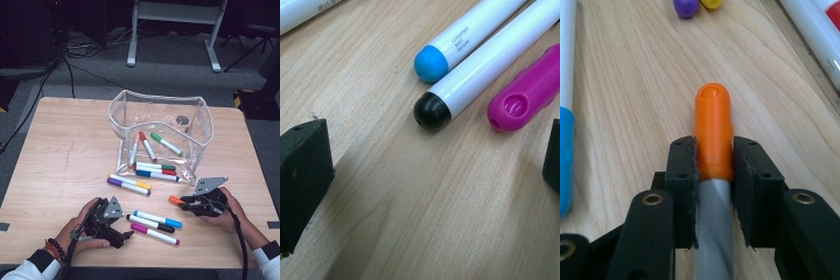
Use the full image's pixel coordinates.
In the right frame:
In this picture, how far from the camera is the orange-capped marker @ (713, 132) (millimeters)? approx. 95 mm
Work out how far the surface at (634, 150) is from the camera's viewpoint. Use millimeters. approx. 116 mm
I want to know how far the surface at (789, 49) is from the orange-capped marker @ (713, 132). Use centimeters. approx. 8.3 cm
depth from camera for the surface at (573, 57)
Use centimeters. approx. 12.9 cm
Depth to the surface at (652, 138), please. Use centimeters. approx. 11.9 cm
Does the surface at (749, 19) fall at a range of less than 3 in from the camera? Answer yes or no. no
